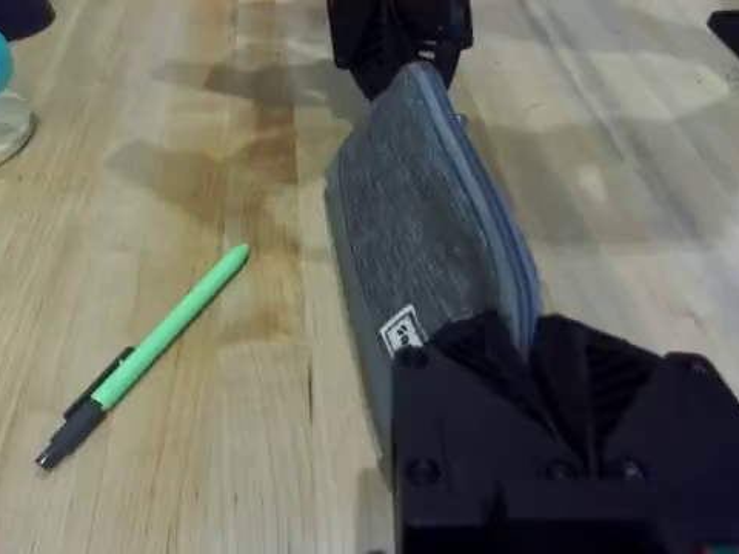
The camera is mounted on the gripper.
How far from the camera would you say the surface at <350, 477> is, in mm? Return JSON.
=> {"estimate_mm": 246}
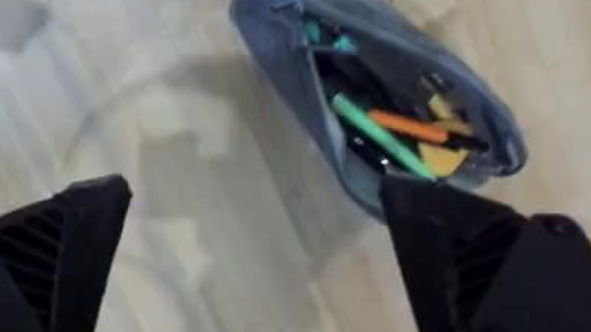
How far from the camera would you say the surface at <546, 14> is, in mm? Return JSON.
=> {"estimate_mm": 440}
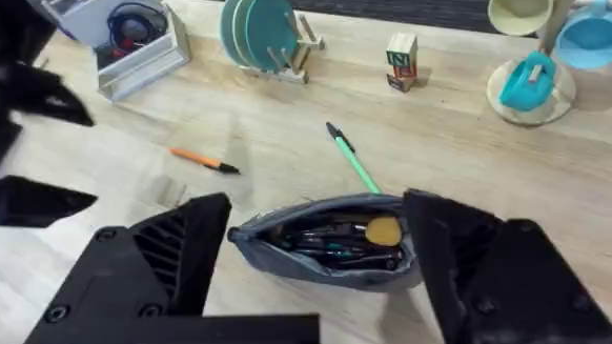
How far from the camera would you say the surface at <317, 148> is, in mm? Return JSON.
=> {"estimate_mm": 567}
